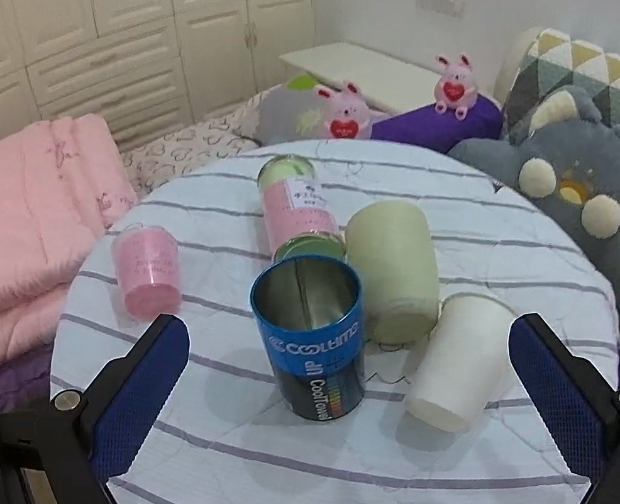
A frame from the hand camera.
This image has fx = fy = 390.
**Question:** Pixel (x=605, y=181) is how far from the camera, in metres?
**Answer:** Roughly 0.642 m from the viewpoint.

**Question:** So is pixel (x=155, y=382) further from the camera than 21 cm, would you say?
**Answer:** No.

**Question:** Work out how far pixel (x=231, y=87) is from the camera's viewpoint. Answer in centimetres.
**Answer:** The depth is 197.5 cm.

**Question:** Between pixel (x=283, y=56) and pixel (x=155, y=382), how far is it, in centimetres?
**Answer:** About 182.6 cm.

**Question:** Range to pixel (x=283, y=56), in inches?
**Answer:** Somewhere near 65.3 in.

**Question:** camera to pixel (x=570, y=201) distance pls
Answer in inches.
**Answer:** That's 27.8 in.

